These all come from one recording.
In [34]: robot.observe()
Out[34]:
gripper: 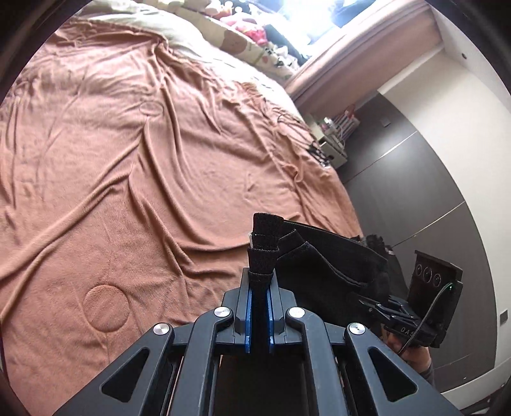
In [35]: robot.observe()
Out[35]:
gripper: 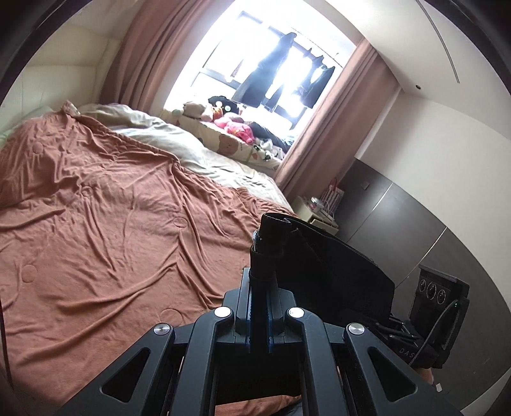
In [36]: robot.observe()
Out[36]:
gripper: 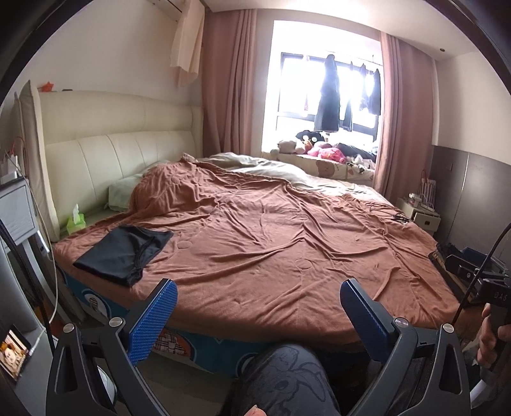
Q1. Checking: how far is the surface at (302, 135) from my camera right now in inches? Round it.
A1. About 91 inches

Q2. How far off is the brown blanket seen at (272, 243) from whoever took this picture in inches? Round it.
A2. About 27 inches

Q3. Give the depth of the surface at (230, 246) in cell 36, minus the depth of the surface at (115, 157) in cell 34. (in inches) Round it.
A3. 16 inches

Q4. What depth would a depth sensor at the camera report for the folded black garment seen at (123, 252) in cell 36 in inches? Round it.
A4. About 20 inches

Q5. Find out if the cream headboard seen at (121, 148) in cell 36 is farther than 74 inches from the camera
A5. No

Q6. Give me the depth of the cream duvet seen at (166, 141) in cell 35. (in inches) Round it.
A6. About 38 inches

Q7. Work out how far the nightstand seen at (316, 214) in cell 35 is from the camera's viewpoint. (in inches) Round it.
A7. About 70 inches

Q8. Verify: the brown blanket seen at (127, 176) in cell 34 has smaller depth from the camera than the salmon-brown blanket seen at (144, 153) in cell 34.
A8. Yes

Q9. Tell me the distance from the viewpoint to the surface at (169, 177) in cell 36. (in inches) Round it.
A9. About 35 inches

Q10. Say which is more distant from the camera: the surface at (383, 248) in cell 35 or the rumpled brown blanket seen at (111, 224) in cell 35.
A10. The surface at (383, 248) in cell 35

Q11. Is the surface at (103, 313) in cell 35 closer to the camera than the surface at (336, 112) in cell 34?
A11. Yes

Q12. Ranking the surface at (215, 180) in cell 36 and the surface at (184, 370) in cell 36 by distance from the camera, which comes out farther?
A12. The surface at (215, 180) in cell 36

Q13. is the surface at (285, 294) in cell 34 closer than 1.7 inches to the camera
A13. No

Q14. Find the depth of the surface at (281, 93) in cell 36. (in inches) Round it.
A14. About 92 inches

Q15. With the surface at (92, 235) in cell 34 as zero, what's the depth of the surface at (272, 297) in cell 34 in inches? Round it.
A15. About -3 inches

